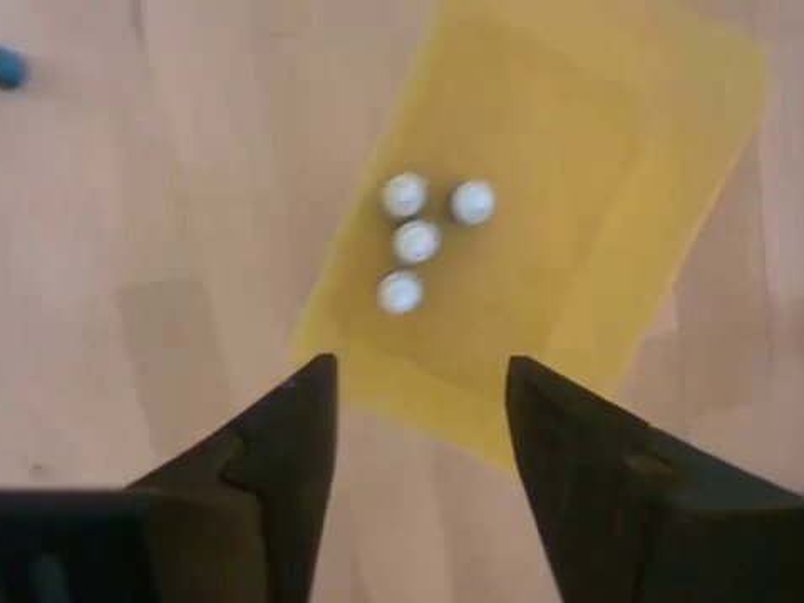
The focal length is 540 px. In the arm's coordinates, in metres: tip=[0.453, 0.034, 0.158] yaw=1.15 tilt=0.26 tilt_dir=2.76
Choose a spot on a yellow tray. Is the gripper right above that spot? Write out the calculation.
Yellow tray: at (545, 218)
Where the gripper would land: (406, 316)
Error right in the picture: about 0.068 m
Error up in the picture: about 0.045 m
Picture right, in the arm's axes = (cos(yaw), sin(yaw)) = (cos(1.15), sin(1.15)) = (0.408, 0.913)
Picture up, in the arm's axes = (-sin(yaw), cos(yaw)) = (-0.913, 0.408)
Move = error right * picture right + error up * picture up = 0.068 * (0.408, 0.913) + 0.045 * (-0.913, 0.408) = (-0.013, 0.080) m
New position = tip + move = (0.453, 0.034) + (-0.013, 0.080) = (0.440, 0.114) m
Length of the move = sqrt((-0.013)^2 + 0.080^2) = 0.081 m
Lined up (within 0.02 m)? 0.081 >= 0.02, so no
